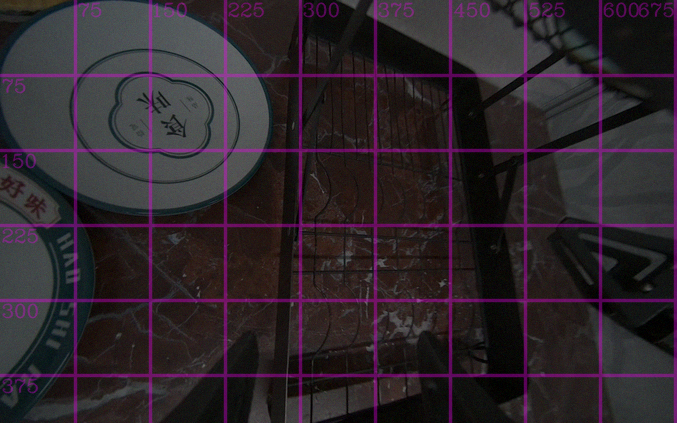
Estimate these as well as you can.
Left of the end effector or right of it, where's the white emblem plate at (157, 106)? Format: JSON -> {"result": "left"}
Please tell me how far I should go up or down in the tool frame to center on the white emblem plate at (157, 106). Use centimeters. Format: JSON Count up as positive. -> {"up_cm": 6.9}
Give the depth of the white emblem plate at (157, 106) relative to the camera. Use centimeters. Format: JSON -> {"result_cm": 23.5}
